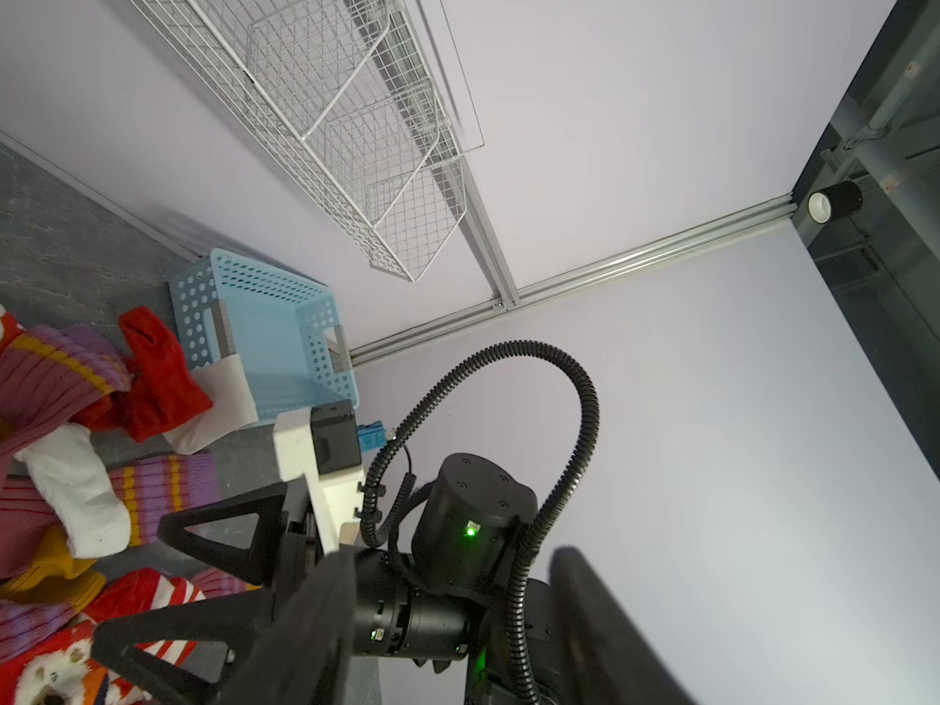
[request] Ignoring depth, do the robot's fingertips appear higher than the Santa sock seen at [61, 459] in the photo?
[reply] No.
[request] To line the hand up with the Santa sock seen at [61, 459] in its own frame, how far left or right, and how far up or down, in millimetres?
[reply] 306 mm left, then 151 mm down.
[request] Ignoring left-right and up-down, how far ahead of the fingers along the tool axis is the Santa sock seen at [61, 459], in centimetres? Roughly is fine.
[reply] ~20 cm.
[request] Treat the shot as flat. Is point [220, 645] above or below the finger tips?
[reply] Below.
